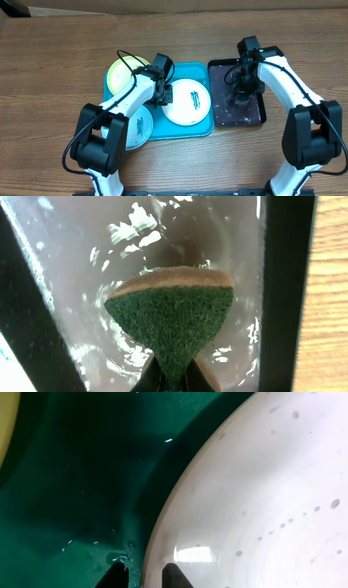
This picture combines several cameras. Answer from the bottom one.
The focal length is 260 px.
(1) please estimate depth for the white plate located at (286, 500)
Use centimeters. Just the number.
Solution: 10.3
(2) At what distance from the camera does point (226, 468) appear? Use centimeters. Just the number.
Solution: 9.4
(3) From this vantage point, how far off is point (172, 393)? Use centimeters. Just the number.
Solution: 8.9
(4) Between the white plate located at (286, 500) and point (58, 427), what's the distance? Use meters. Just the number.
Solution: 0.089
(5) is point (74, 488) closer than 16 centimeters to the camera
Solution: yes
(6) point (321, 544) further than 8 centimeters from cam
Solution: yes
